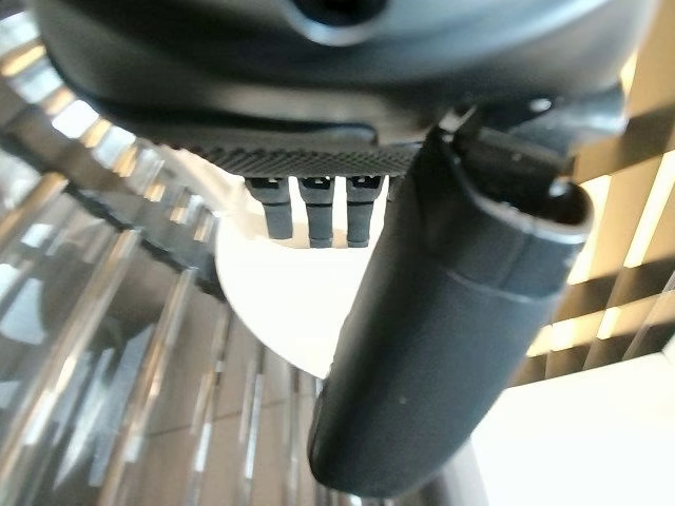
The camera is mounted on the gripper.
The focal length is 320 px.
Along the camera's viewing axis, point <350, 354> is 6.6 cm out.
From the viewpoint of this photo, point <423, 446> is 6.6 cm away.
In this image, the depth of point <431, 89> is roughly 4.5 cm.
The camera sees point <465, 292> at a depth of 4.9 cm.
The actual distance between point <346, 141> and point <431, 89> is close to 1.9 cm.
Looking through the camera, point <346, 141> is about 6.0 cm away.
